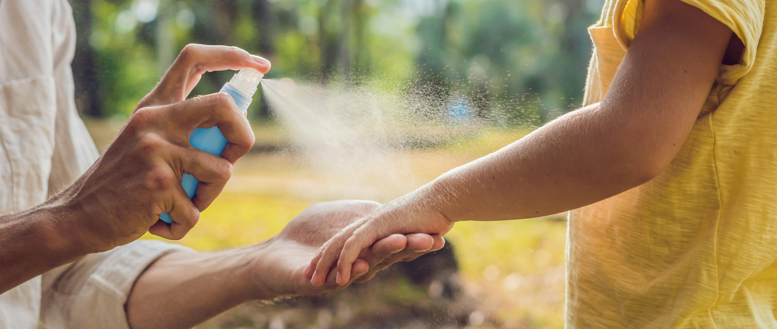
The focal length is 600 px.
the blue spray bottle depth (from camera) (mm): 433
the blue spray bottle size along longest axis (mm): 130
